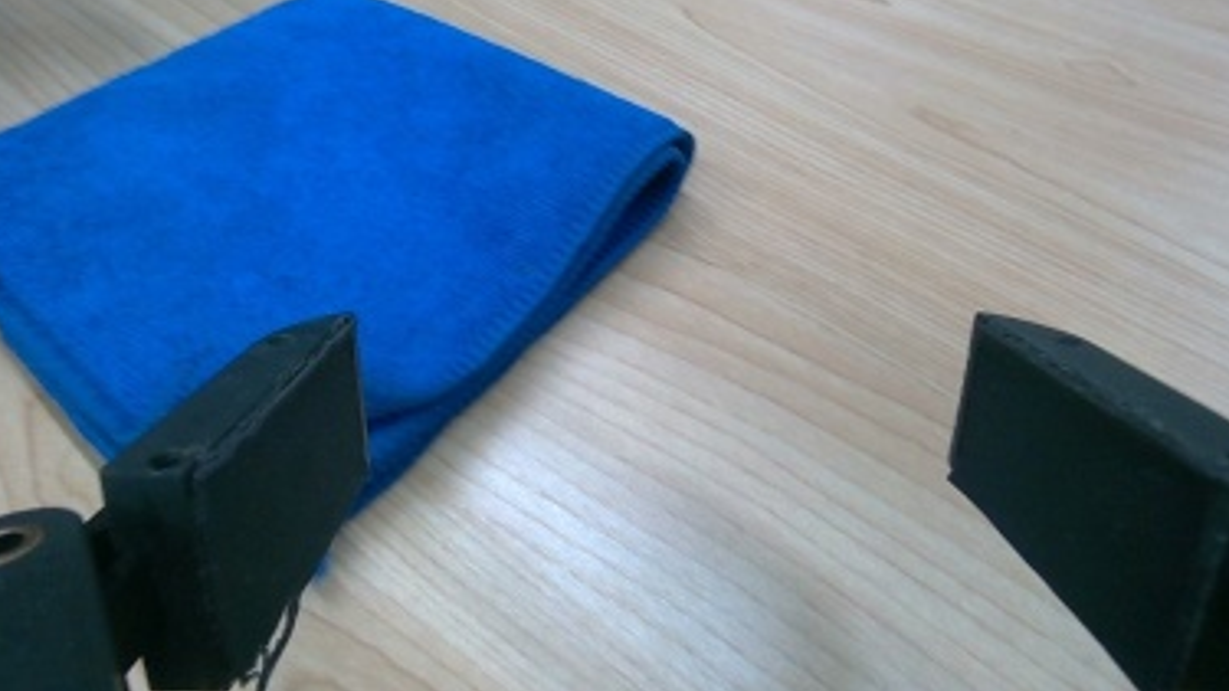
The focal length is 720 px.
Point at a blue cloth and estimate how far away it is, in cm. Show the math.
Pixel: (342, 162)
Edge pixels: (67, 408), (455, 31)
Apparent size = sqrt((455 - 67)**2 + (408 - 31)**2) = 541 px
True size ~ 14.3 cm
Distance from the camera = focal length * true size / apparent size = 720 * 14.3 / 541 = 19.0 cm
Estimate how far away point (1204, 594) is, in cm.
6.2
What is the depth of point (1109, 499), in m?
0.07
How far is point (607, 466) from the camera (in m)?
0.15
